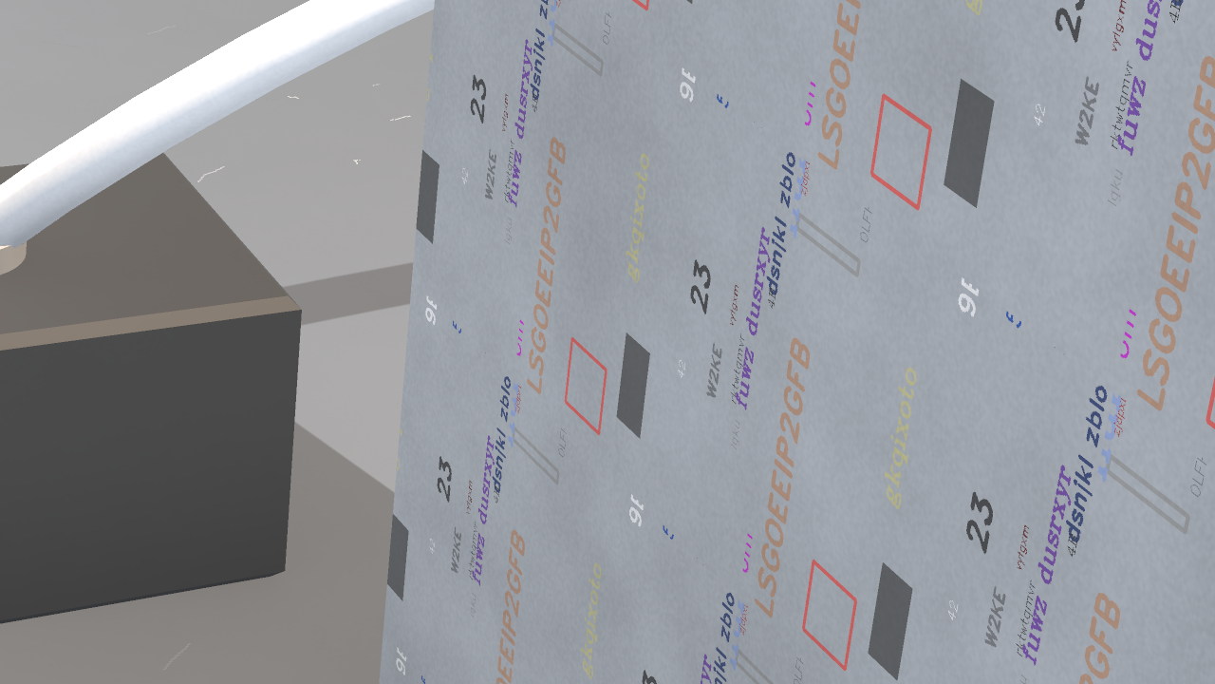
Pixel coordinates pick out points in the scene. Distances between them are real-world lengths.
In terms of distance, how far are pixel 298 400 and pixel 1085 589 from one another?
0.312 m

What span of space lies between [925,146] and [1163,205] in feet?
0.145

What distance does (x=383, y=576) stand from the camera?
0.603m

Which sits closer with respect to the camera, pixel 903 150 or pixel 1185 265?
pixel 1185 265

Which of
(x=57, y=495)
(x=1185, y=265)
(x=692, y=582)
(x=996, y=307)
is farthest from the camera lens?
(x=57, y=495)

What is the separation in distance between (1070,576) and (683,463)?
0.286ft

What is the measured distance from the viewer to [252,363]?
57.3cm

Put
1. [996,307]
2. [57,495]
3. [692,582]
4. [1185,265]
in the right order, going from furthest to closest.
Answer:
1. [57,495]
2. [692,582]
3. [996,307]
4. [1185,265]

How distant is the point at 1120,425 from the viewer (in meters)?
0.362

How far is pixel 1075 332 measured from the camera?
1.202 ft

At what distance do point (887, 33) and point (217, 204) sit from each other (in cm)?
36.9

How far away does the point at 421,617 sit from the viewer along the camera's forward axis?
0.533 metres

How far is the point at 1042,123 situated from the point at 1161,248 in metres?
0.024

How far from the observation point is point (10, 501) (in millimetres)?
563

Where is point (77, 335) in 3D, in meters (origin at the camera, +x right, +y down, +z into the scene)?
(-0.091, -0.001, 0.555)

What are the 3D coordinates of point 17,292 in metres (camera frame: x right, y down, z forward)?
(-0.102, -0.009, 0.564)

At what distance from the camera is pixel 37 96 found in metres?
0.783

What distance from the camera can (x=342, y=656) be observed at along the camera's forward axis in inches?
22.73

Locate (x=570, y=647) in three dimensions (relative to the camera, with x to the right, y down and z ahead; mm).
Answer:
(-5, 46, 487)

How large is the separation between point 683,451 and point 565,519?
0.040 metres

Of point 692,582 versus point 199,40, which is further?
point 199,40

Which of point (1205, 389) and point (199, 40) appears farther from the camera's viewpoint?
point (199, 40)

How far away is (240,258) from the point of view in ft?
1.916
